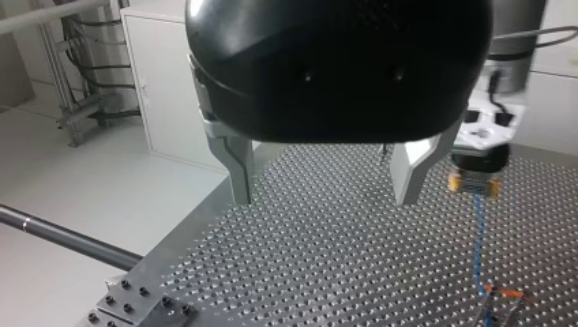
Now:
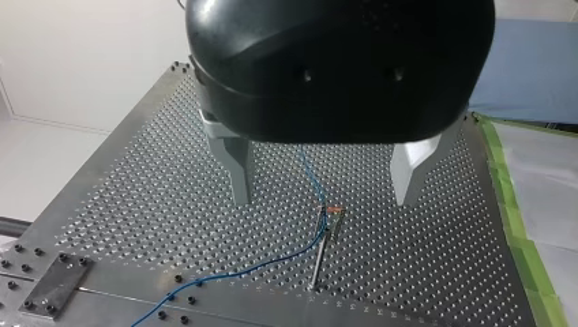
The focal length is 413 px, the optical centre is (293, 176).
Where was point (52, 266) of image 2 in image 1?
[153, 310]
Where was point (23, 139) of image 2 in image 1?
[158, 174]
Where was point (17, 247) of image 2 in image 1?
[123, 283]
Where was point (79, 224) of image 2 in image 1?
[189, 264]
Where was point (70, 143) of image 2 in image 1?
[196, 180]
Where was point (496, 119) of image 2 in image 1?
out of view
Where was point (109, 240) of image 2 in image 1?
[216, 288]
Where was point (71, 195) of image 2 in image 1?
[185, 232]
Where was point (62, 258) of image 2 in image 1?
[164, 302]
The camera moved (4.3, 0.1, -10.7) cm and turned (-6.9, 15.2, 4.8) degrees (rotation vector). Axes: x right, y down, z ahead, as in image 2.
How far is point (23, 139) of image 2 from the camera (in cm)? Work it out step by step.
In image 1: (158, 174)
Lens distortion: small
With the camera's turn undone = (158, 174) rotated by (6.9, -15.2, -4.8) degrees = (18, 138)
Disparity in x = 18 - 23 = -5 px, too small to triangulate
Estimated depth ≈ 187.4 cm
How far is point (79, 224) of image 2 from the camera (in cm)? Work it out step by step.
In image 1: (189, 264)
Lens distortion: small
With the camera's turn undone = (189, 264) rotated by (6.9, -15.2, -4.8) degrees = (71, 233)
Disparity in y = 233 - 224 = 9 px, too small to triangulate
Estimated depth ≈ 66.5 cm
